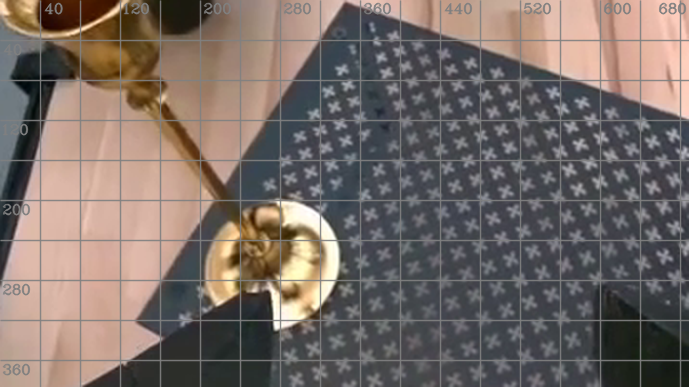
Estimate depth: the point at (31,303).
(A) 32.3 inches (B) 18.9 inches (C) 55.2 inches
(B)
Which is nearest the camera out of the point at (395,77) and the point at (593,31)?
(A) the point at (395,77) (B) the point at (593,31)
(A)
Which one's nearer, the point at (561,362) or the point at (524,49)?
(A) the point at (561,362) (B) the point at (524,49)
(A)
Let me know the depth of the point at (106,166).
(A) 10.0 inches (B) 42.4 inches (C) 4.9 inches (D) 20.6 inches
(D)
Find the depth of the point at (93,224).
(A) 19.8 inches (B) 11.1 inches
(A)
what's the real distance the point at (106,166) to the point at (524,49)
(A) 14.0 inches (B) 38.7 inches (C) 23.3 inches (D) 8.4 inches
(A)
